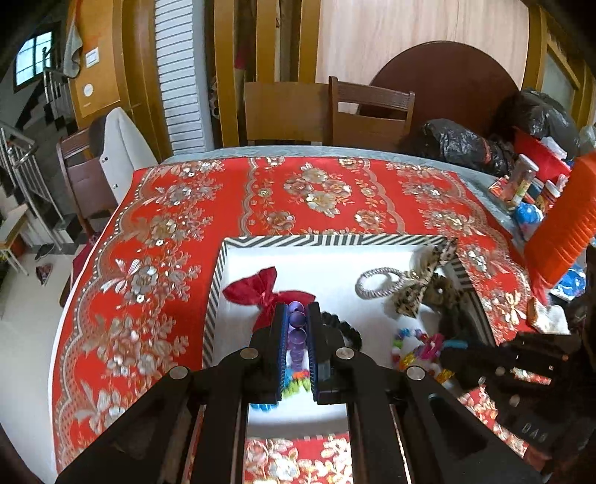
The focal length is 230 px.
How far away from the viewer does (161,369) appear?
0.20 meters

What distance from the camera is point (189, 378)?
65 mm

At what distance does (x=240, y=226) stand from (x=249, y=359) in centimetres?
29.3

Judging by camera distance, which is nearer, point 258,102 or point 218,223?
point 218,223

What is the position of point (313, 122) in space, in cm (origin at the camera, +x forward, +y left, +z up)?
(86.1, -6.3, 54.2)

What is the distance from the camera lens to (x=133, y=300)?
0.819 feet

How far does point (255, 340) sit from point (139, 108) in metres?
1.15

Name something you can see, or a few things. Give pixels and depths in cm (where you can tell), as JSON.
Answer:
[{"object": "red floral tablecloth", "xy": [168, 261], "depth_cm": 29.8}, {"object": "purple bead bracelet", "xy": [296, 335]}, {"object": "orange box", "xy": [566, 223]}]

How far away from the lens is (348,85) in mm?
708

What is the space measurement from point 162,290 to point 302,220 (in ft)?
0.78

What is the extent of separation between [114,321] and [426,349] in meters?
0.40

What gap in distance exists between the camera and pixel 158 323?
234mm

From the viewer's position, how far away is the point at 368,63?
2.574 ft

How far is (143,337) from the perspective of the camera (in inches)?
8.58

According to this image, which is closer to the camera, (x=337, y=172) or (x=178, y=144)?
(x=337, y=172)

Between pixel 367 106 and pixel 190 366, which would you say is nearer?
pixel 190 366

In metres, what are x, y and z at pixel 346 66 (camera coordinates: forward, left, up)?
(0.808, -0.227, 0.873)

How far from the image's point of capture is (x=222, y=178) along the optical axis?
0.44 metres
